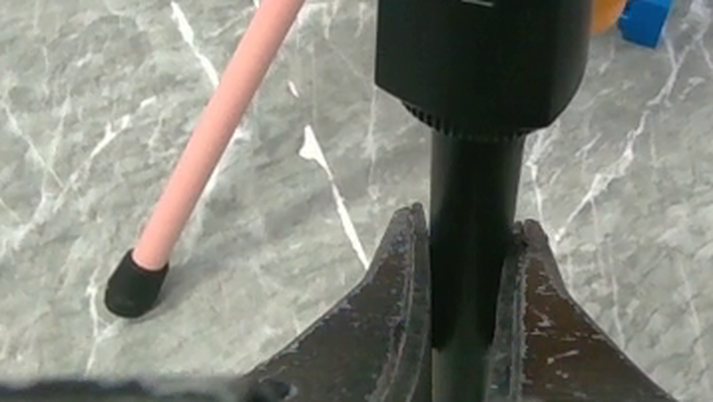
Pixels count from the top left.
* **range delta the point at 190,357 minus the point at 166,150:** -5.7 cm
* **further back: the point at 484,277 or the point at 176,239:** the point at 176,239
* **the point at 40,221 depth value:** 40.6 cm
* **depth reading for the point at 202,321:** 37.5 cm
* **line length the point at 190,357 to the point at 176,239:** 4.8 cm
